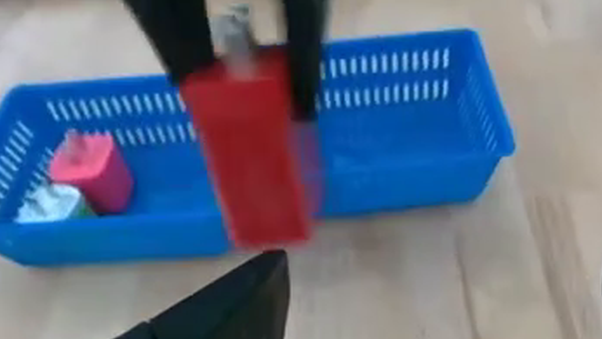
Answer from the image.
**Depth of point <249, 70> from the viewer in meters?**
0.165

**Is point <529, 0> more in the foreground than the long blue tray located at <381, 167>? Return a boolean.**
False

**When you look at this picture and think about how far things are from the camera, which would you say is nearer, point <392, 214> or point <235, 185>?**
point <235, 185>

